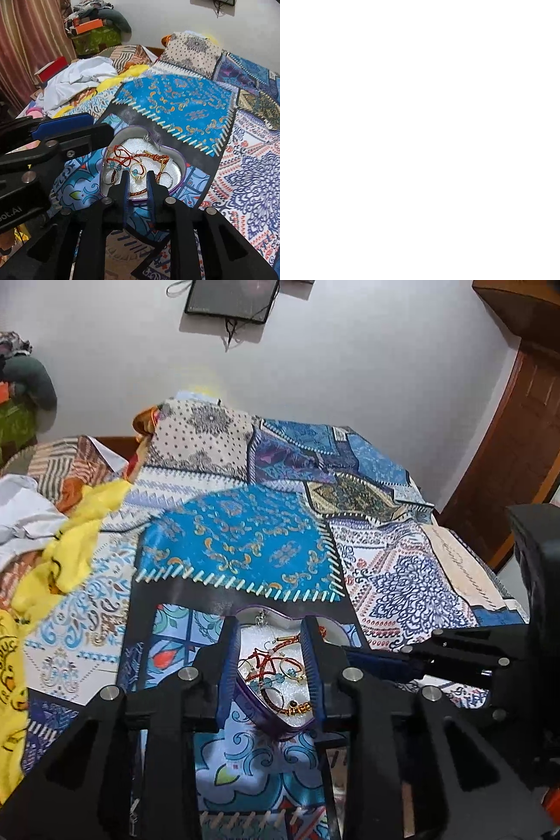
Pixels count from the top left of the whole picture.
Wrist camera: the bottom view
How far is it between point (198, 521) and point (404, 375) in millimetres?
1698

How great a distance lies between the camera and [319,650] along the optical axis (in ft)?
0.312

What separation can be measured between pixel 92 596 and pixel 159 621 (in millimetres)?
74

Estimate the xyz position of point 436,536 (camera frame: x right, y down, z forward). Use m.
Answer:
(0.298, -0.043, 0.439)

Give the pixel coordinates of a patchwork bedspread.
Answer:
(245, 539)

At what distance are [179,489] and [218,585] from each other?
0.303 m

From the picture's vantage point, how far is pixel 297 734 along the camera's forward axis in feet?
0.531

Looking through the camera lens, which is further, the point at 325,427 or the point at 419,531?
the point at 325,427

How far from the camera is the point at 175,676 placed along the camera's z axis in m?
0.077

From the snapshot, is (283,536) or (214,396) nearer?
(283,536)

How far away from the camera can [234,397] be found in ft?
3.954

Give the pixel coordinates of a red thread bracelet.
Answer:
[267, 658]

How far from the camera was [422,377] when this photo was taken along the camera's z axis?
1.231 meters

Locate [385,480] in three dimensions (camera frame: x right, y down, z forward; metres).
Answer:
(0.319, -0.238, 0.728)

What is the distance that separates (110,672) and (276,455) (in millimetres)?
583

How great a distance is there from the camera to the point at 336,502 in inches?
18.57

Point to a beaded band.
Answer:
[298,708]

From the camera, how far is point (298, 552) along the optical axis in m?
0.303

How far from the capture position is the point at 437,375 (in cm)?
121.4

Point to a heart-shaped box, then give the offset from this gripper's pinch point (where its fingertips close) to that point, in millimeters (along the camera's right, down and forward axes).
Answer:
(267, 716), offset (-3, 64, 14)

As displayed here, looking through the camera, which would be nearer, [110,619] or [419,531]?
[110,619]
